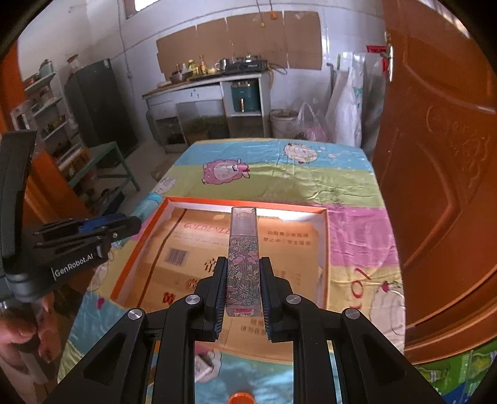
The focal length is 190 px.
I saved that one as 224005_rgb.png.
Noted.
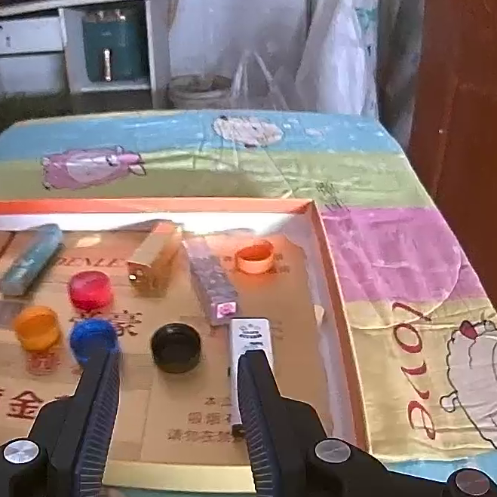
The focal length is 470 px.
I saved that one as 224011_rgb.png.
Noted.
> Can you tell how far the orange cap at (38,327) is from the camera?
283 mm
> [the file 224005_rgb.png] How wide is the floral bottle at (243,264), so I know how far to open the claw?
19 mm
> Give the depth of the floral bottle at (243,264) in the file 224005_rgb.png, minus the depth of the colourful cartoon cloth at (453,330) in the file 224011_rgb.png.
-167 mm
